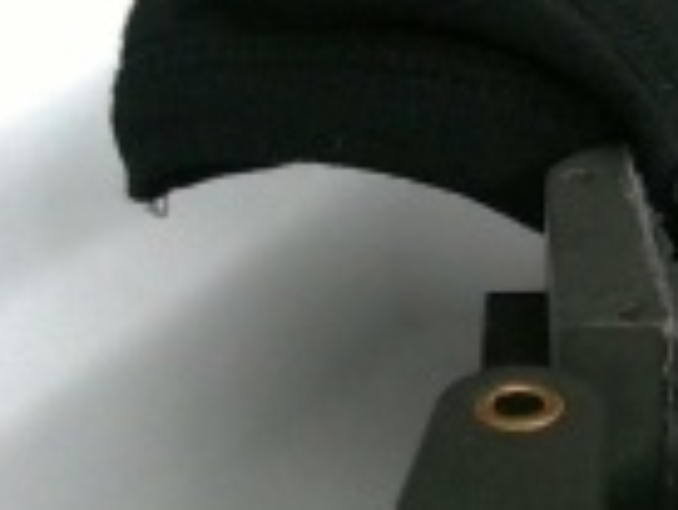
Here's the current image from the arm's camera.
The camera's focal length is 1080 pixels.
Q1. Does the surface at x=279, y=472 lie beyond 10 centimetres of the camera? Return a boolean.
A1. True

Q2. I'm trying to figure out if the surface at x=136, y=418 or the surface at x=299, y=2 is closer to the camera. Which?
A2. The surface at x=299, y=2.

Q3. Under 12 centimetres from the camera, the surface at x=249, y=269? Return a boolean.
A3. False

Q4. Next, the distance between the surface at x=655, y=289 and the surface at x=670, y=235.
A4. 2 centimetres.

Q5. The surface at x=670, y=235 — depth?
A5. 10 centimetres.

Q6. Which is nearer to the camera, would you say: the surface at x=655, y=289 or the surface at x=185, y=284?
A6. The surface at x=655, y=289.

